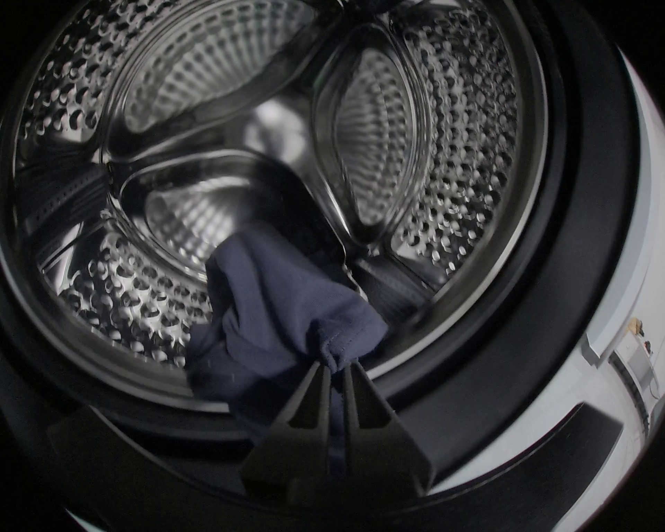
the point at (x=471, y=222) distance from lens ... 20.0 cm
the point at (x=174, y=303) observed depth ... 18.4 cm
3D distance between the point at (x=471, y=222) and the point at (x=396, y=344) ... 20.1 cm
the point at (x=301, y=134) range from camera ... 19.7 cm
